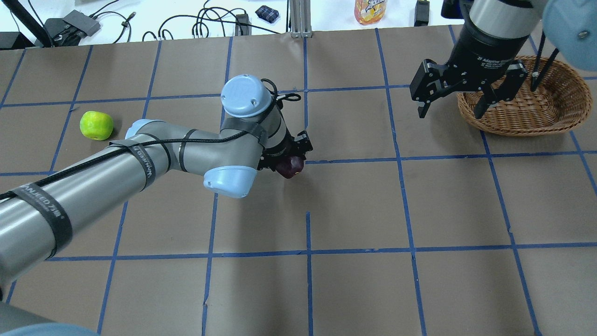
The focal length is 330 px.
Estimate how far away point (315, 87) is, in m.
0.987
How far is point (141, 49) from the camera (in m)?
1.094
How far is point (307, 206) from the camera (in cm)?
83.3
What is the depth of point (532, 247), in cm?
76.7
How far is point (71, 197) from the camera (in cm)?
35.9
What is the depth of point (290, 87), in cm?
99.1
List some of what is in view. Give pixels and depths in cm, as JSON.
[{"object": "green apple", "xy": [98, 126], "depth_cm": 90.0}, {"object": "black power adapter", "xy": [243, 25], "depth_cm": 117.7}, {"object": "aluminium frame post", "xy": [300, 10], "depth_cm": 97.3}, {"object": "dark blue pouch", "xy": [268, 14], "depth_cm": 120.6}, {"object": "orange snack bag", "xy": [366, 11], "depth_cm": 114.8}]
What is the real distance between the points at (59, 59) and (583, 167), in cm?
159.9
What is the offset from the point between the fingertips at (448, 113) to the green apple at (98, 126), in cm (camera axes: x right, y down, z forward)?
-80.4, -2.4, 35.6
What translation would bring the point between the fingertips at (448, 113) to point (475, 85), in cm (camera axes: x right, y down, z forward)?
0.6, -2.8, -7.5
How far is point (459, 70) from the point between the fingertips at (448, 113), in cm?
10.8
